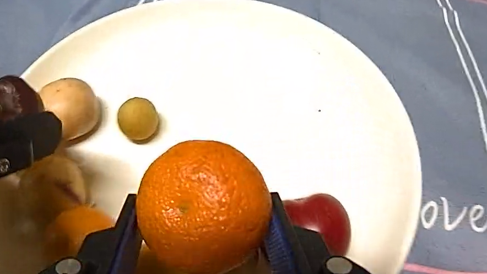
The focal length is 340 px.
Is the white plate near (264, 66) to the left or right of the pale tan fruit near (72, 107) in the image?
right
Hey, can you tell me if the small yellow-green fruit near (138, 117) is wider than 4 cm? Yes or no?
no
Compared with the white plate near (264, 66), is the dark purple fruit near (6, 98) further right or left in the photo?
left
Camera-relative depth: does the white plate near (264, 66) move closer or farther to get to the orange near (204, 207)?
closer
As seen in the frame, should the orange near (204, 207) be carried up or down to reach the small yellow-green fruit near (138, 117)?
up
